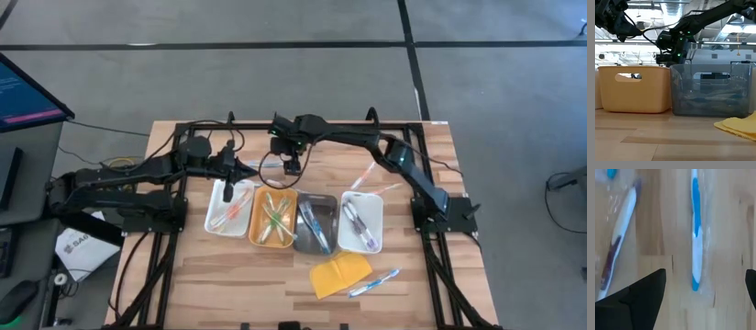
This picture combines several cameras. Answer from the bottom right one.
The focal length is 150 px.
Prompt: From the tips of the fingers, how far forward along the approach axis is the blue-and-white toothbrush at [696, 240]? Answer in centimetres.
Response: 6

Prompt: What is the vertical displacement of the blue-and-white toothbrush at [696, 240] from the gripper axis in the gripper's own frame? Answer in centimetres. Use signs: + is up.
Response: 1

